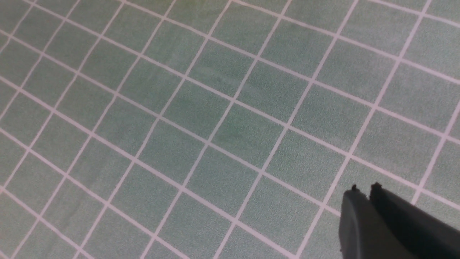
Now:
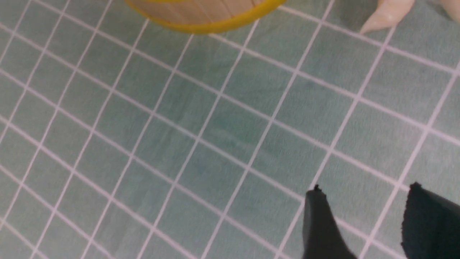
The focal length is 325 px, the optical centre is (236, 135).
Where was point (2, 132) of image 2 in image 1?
out of view
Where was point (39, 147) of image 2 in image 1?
[19, 91]
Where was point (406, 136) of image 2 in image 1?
[380, 66]
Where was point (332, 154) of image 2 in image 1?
[313, 84]
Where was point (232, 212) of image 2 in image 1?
[216, 139]
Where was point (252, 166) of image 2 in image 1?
[237, 98]
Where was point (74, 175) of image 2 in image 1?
[54, 115]
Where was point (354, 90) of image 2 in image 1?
[334, 30]
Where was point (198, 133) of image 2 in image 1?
[185, 72]
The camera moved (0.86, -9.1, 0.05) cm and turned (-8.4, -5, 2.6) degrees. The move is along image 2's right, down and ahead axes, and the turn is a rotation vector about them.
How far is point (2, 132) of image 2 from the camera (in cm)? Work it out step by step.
In image 1: out of view, so can't triangulate
Depth ≈ 33.4 cm
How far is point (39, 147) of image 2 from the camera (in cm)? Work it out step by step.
In image 1: (19, 91)
Lens distortion: small
Corrected for the turn = (19, 91) rotated by (8.4, 5, -2.6) degrees = (50, 54)
Shift in y = 54 − 147 = -93 px
Pixels from centre = 54 − 135 = -81 px
Depth = (focal length × move down − pixels from centre × move ahead) / shift = (325 × (-9.1) − (-81) × 0.05) / (-93) = (-2957.5 − (-4.05)) / (-93) = -2953.45 / (-93) = 31.8 cm
